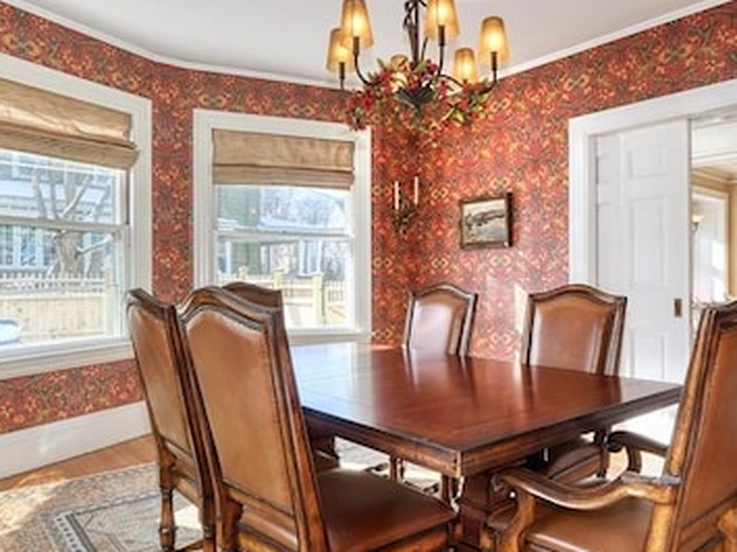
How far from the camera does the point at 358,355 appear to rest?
109 inches

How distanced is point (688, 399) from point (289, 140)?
3.96m

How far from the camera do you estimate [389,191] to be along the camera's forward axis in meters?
5.00

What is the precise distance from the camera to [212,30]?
12.5ft

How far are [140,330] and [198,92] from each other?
297cm

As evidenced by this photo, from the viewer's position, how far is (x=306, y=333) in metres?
4.76

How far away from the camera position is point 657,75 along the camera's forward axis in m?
3.45

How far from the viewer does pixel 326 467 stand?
7.18ft

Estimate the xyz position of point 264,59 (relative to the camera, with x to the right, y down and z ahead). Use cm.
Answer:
(-72, -154, 433)

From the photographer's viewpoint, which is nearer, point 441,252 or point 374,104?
point 374,104

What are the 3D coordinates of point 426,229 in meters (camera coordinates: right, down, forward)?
(0.50, -0.39, 4.99)

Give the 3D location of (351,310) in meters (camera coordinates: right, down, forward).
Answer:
(-0.12, 0.28, 4.91)

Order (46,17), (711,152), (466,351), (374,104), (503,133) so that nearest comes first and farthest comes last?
(374,104)
(466,351)
(46,17)
(503,133)
(711,152)

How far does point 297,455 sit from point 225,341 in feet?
1.06

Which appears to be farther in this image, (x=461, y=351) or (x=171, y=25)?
(x=171, y=25)

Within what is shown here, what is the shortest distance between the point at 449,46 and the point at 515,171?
101 cm

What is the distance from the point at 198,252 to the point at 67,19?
64.6 inches

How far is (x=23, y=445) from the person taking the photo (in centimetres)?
357

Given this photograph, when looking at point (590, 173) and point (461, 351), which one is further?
point (590, 173)

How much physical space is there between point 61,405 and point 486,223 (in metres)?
3.06

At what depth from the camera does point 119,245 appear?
4.19 m

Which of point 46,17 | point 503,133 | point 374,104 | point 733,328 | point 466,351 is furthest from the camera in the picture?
point 503,133

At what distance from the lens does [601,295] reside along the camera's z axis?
8.04 ft
